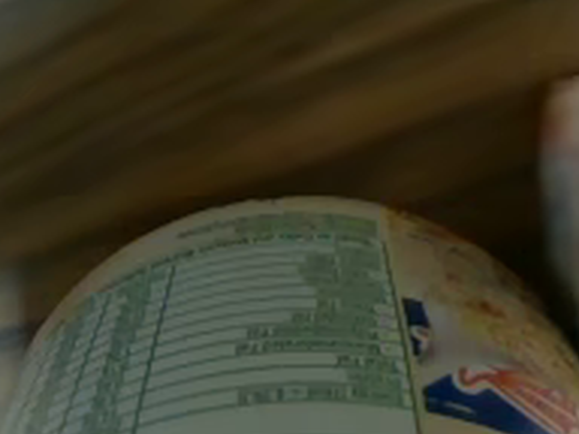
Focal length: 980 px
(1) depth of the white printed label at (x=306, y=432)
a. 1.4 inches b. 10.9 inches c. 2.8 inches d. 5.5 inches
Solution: c.
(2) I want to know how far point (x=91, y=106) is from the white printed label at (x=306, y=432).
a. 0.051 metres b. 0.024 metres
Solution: a.
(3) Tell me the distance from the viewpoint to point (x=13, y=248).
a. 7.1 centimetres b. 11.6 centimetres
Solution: b.
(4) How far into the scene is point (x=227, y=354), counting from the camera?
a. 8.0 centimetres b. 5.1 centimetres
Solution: a.
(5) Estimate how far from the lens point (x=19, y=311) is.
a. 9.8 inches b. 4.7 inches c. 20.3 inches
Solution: b.
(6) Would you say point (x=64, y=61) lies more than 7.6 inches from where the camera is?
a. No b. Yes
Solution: a.
